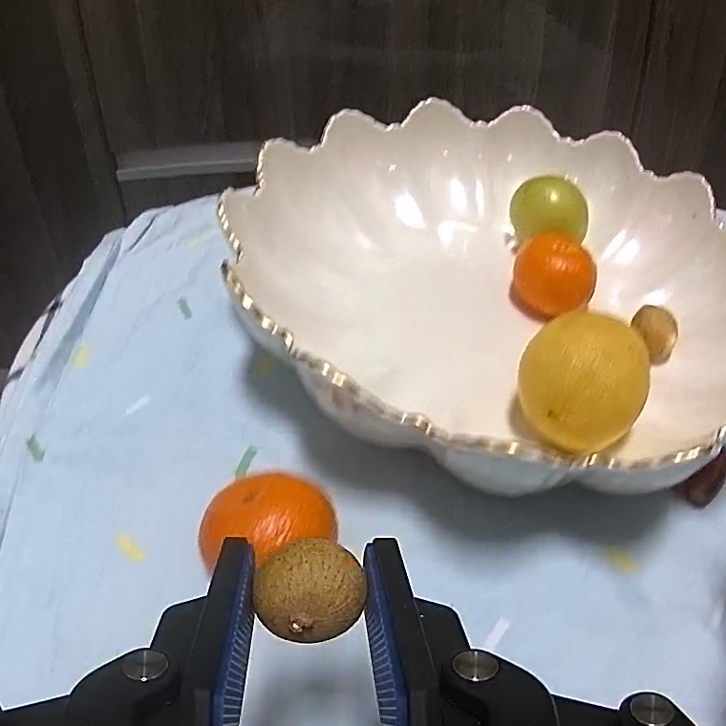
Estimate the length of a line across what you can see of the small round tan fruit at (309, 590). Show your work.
Real size ≈ 2.1 cm
Endpoints: (309, 538), (309, 643)
Size in the image = 643 - 538 = 105 px
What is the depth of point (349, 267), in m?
0.32
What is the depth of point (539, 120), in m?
0.33
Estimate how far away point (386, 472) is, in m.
0.23
